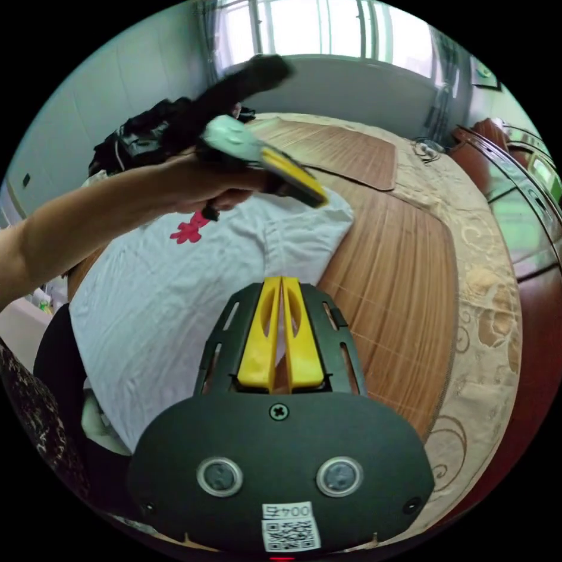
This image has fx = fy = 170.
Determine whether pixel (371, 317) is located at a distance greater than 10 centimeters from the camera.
Yes.
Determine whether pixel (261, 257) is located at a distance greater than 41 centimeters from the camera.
No.
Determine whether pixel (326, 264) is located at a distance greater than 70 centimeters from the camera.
No.
